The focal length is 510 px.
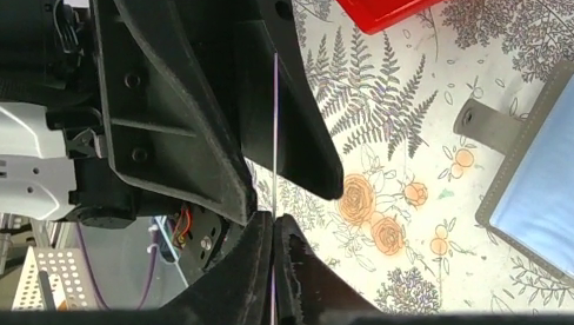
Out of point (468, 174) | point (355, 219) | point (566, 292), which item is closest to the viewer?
point (566, 292)

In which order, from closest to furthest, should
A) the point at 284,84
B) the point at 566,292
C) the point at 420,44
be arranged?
the point at 284,84 < the point at 566,292 < the point at 420,44

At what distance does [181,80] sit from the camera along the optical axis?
166mm

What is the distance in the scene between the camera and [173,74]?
0.167m

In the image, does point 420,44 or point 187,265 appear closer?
point 420,44

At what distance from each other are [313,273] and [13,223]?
1.473 m

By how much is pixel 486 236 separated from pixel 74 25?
10.37 inches

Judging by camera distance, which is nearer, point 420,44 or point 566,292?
point 566,292

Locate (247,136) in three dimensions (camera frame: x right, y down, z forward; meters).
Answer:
(-0.016, -0.011, 0.204)

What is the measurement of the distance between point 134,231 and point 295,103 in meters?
0.586

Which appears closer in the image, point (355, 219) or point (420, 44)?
point (420, 44)

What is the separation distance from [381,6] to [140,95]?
19.4 cm

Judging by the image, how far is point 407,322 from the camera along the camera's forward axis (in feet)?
0.110

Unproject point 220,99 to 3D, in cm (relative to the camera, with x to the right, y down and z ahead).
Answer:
(-2.7, -2.5, 20.3)

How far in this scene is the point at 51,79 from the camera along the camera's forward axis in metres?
0.258

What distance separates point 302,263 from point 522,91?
0.246 m

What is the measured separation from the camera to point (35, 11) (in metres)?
0.245

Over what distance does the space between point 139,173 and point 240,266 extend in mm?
111

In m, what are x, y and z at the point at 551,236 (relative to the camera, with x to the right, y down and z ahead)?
(0.140, 0.039, 0.271)

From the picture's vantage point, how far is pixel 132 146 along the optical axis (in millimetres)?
200

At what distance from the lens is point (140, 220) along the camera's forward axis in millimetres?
695

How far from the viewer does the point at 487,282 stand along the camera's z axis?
0.311 m

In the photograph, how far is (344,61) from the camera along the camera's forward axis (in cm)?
40.8
